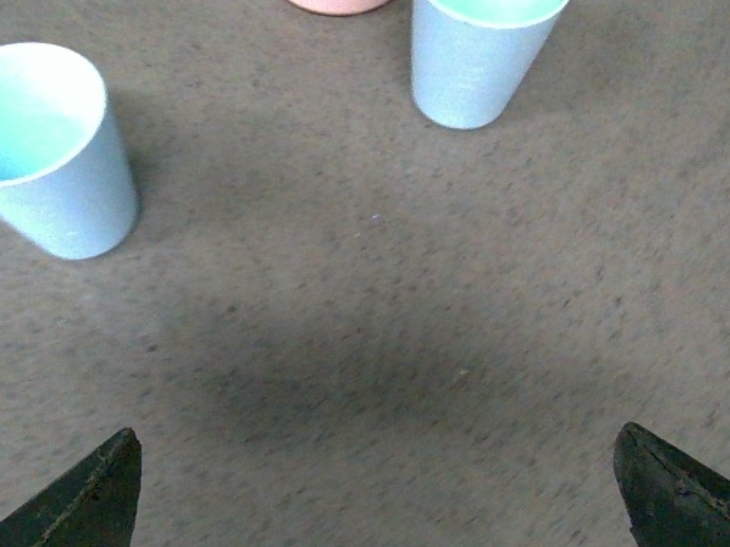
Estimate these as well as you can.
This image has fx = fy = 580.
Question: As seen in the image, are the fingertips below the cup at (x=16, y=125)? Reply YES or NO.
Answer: YES.

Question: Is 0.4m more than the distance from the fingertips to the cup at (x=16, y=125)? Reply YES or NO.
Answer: YES.

